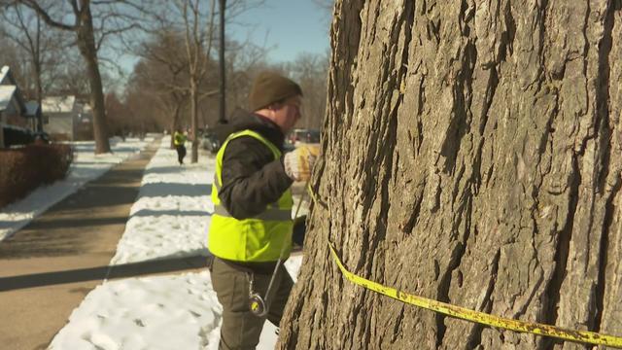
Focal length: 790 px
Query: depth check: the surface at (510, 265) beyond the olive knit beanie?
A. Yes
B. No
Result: B.
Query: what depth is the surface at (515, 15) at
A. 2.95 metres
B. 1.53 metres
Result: A.
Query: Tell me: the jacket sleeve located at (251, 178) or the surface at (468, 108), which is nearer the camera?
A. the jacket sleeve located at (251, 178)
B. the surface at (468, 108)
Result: B.
